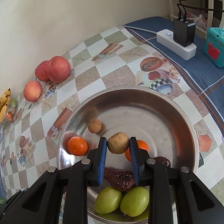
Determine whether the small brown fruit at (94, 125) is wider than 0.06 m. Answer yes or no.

No

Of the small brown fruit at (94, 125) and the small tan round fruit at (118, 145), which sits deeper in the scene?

The small brown fruit

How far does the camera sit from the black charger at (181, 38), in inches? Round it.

Approx. 7 in

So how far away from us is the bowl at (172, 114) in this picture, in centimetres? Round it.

Approx. 16 cm

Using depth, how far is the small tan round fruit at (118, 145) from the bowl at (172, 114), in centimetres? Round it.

Approx. 10 cm

